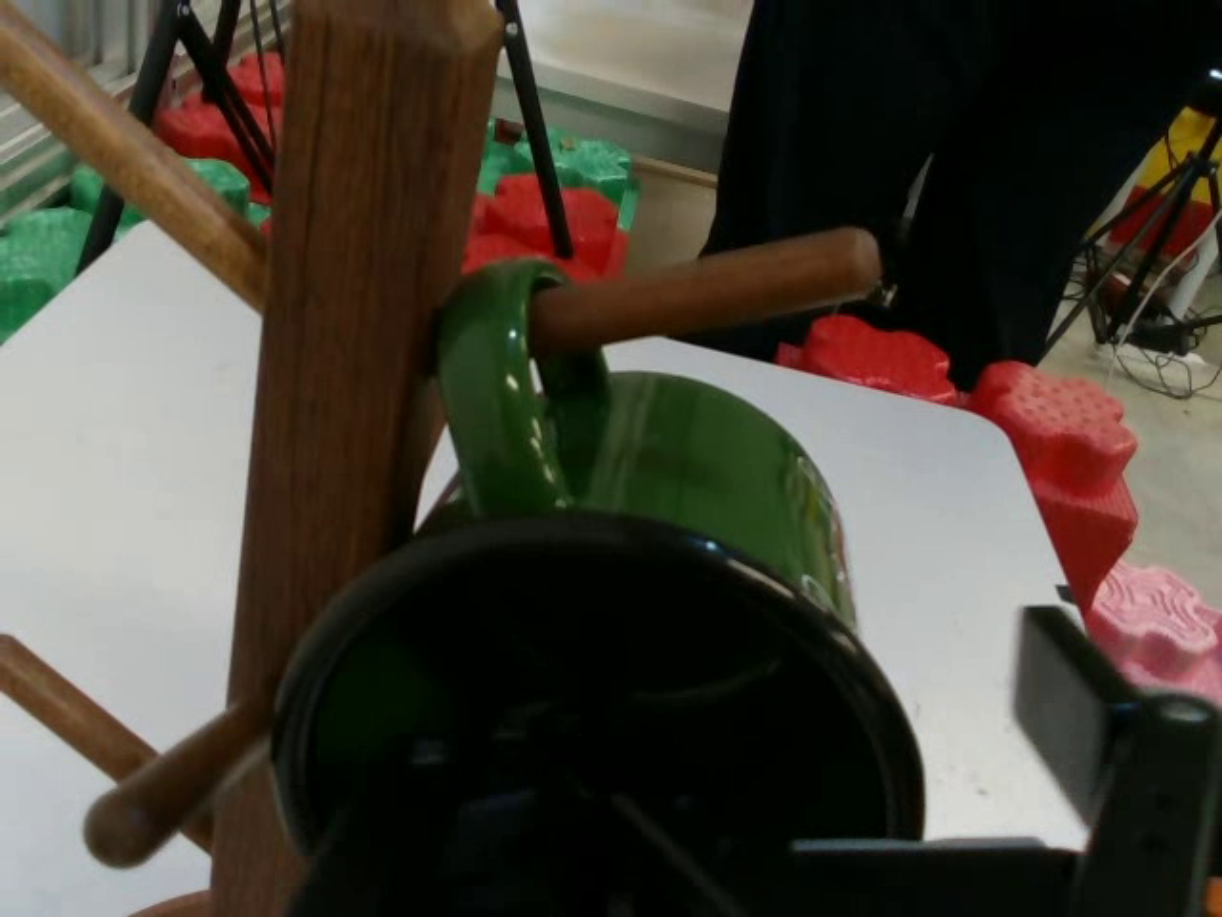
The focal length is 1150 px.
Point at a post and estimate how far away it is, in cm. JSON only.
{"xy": [388, 77], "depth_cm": 13.8}
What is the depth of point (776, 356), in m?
1.046
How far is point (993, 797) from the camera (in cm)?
50.6
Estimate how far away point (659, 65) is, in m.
1.348
